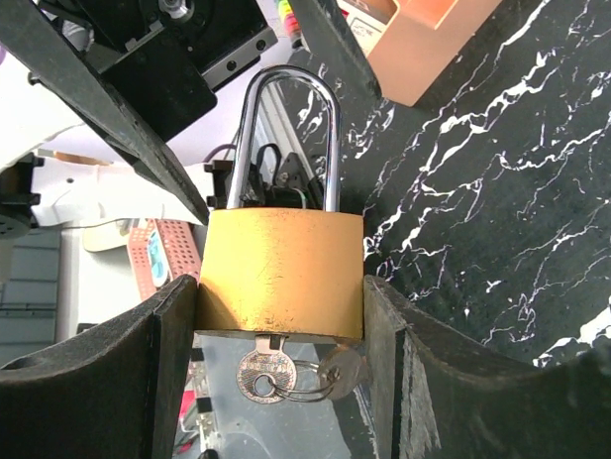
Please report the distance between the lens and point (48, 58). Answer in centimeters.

17.6 cm from the camera.

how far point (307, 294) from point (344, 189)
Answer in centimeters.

~41.8 cm

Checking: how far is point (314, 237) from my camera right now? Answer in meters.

Roughly 0.148 m.

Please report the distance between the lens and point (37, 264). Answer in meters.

Around 2.375 m.

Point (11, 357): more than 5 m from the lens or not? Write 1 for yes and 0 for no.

0

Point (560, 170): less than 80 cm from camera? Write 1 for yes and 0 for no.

1

